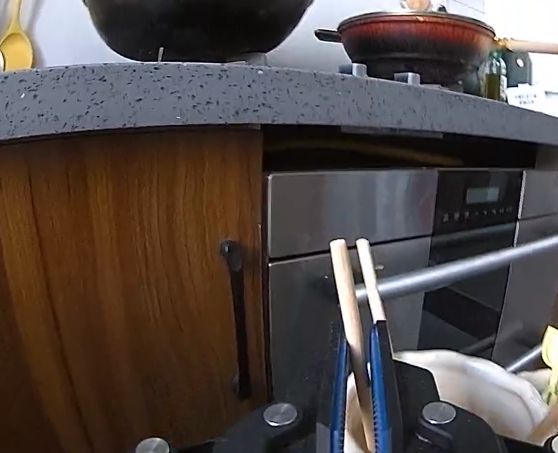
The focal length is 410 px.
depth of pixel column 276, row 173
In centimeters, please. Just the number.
34.2
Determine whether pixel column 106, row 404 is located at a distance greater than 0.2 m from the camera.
Yep
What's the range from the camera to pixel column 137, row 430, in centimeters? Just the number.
33.1
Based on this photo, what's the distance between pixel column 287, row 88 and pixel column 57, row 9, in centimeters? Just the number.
68.1
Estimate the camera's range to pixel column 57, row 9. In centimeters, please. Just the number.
65.9
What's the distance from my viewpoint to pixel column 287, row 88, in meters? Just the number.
0.296
